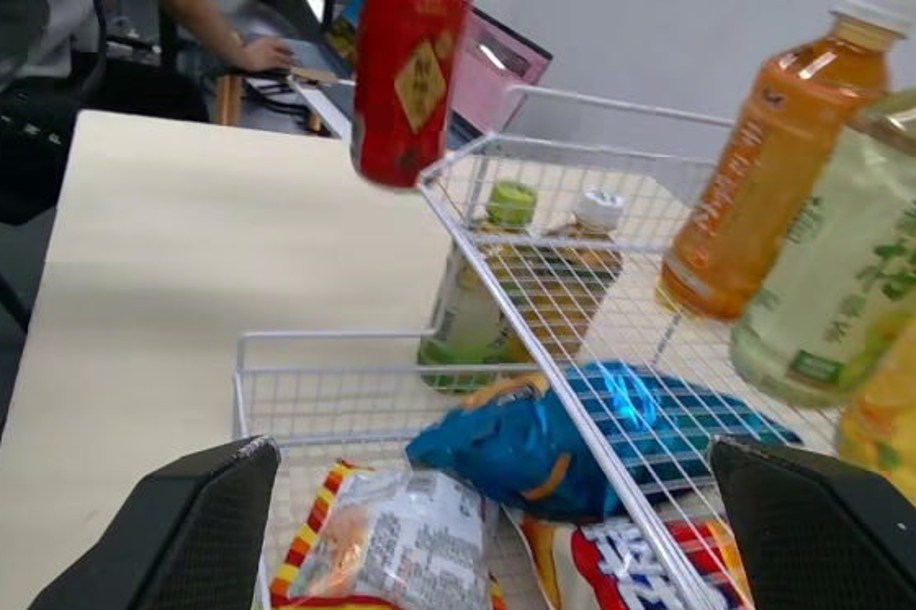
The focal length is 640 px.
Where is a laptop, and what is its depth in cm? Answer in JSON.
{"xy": [514, 66], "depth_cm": 123.4}
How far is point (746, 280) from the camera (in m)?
0.30
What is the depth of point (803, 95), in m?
0.26
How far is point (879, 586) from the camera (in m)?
0.07
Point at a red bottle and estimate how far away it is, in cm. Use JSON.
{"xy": [408, 36], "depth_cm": 28.7}
